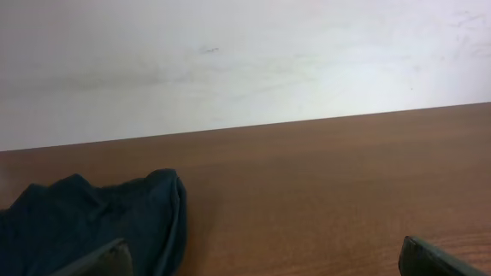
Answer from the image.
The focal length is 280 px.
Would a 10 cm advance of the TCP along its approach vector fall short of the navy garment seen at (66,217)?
yep
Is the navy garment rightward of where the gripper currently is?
nope
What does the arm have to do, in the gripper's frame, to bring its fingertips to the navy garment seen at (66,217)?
24.2 cm to the left; 14.1 cm down; 19.2 cm forward
